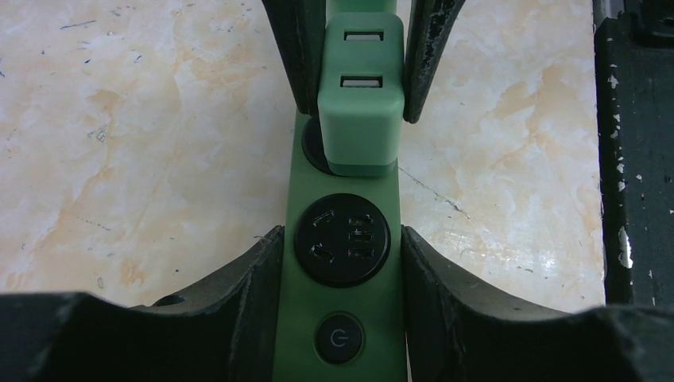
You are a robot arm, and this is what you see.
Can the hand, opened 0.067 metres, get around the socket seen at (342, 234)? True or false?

True

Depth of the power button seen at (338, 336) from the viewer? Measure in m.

0.114 metres

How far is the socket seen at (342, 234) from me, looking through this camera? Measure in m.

0.126 metres

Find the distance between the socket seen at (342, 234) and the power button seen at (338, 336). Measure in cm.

3.5 centimetres

